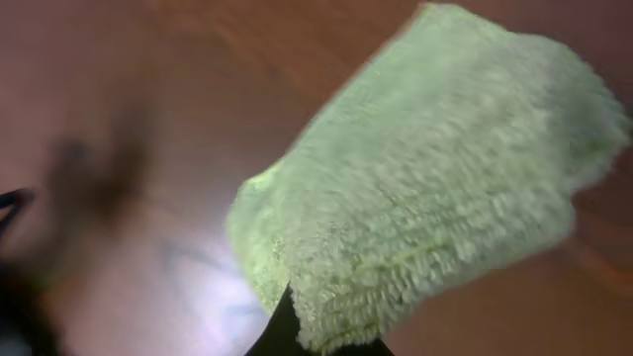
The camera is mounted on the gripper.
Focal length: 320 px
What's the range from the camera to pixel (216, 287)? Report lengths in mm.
322 mm

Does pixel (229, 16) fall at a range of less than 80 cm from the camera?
yes

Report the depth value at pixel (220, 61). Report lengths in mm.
355 mm

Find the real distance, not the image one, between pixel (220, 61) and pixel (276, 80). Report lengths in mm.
72 mm

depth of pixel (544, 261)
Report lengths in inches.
10.2 in

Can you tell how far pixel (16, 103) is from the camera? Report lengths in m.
0.418 m

